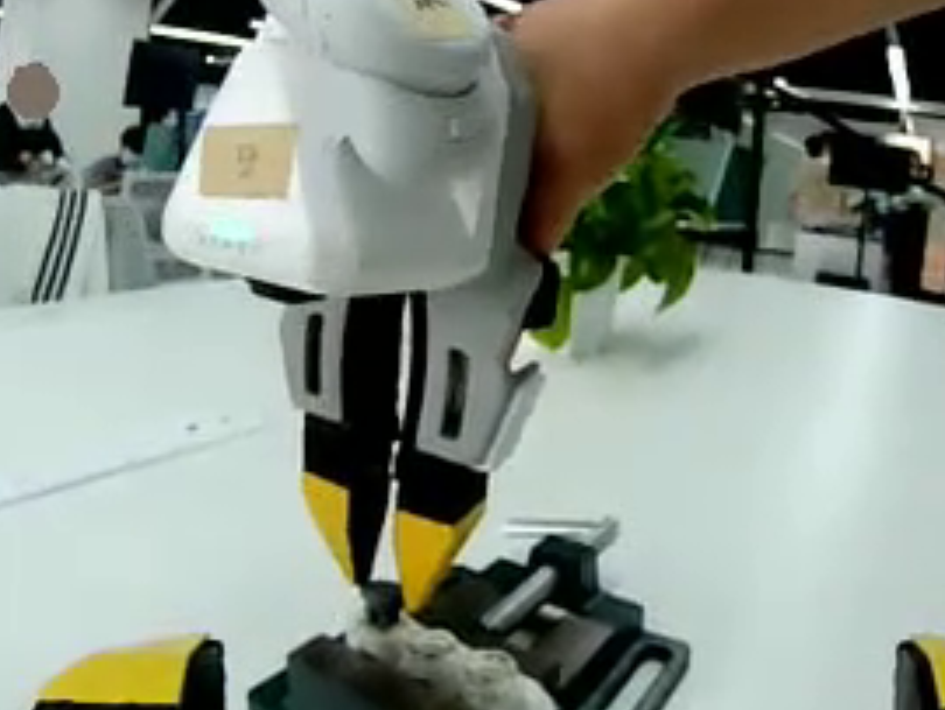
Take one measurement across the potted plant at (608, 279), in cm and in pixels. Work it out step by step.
Physical size ≈ 26.6 cm
Edge pixels: (547, 344), (696, 186)
Size in pixels = √((696 - 547)² + (344 - 186)²) = 217 px
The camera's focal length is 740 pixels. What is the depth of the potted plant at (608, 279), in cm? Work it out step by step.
Distance from the camera = focal length · physical size / size in pixels = 740 · 26.6 / 217 = 90.7 cm
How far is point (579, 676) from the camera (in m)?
0.28
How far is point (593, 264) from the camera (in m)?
0.85
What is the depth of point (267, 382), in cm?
69.5
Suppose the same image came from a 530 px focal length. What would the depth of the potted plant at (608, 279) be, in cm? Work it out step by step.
Distance from the camera = focal length · physical size / size in pixels = 530 · 26.6 / 217 = 65.0 cm
